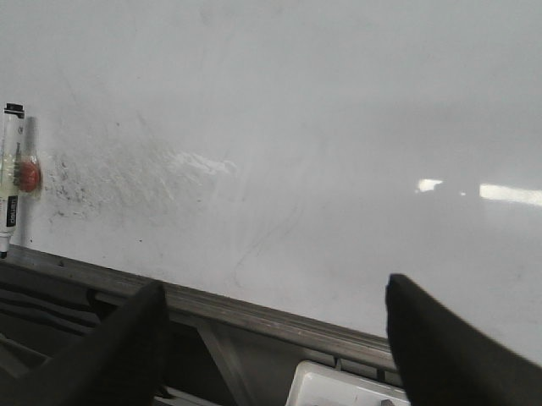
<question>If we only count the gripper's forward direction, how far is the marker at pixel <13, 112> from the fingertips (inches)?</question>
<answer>10.8 inches more.</answer>
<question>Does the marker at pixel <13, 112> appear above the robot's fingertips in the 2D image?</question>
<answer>Yes.</answer>
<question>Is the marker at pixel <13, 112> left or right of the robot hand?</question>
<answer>Left for the marker at pixel <13, 112>.</answer>
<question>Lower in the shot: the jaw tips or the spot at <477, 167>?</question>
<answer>In the shot, the jaw tips appear lower than the spot at <477, 167>.</answer>
